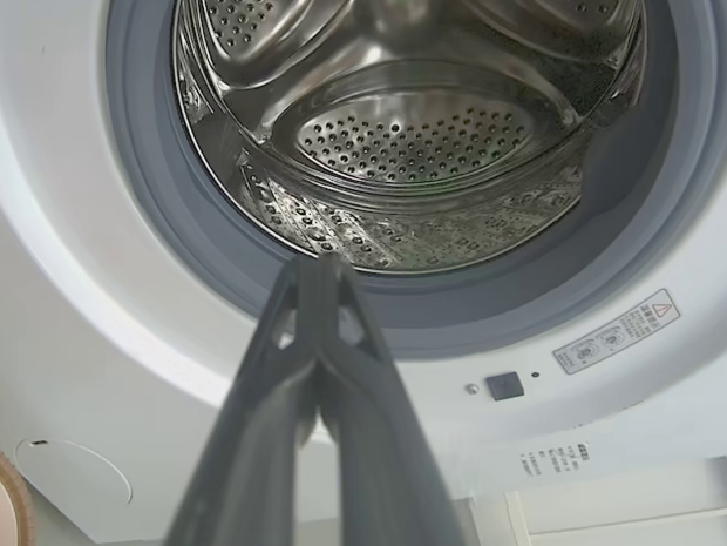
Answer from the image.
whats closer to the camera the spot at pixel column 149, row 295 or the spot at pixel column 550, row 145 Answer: spot at pixel column 149, row 295
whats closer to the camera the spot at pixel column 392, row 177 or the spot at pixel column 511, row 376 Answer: spot at pixel column 511, row 376
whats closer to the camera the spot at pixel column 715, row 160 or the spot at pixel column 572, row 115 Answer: spot at pixel column 715, row 160
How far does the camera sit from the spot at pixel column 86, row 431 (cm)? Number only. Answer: 47.8
